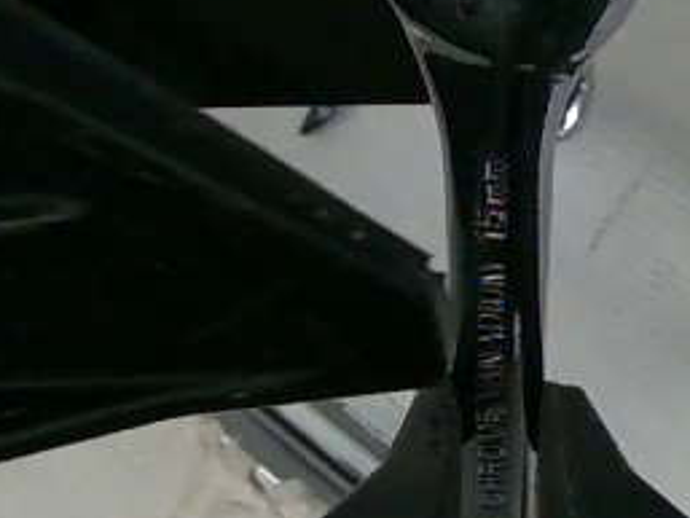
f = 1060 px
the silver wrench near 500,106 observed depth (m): 0.126
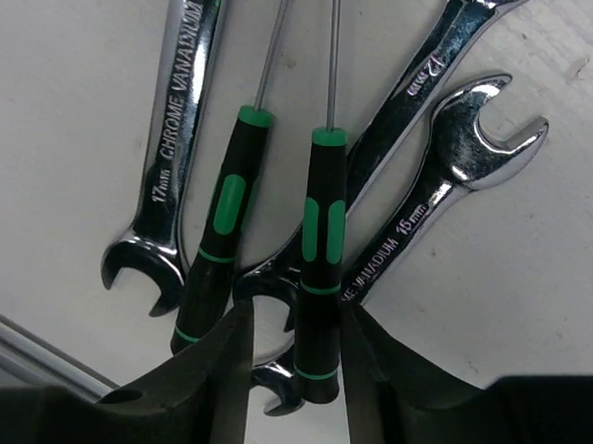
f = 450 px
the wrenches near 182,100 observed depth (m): 0.140
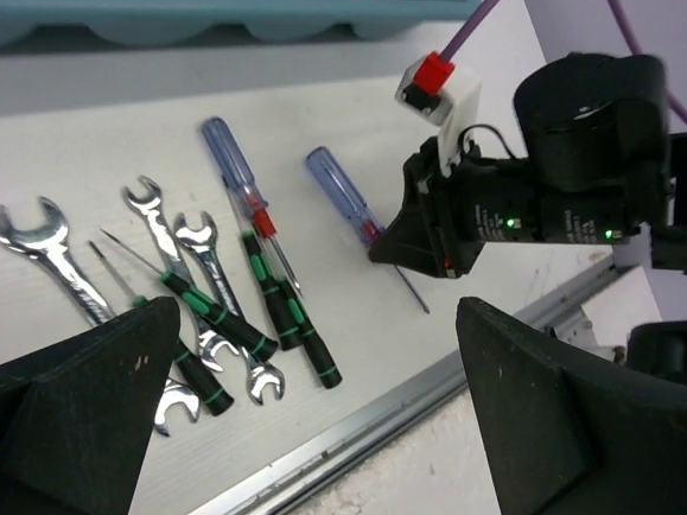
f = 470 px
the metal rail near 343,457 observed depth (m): 0.376
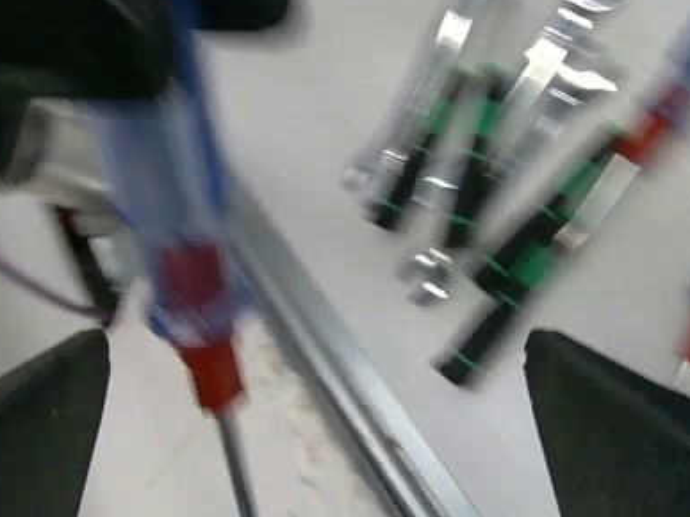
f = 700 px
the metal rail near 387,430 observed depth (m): 0.364
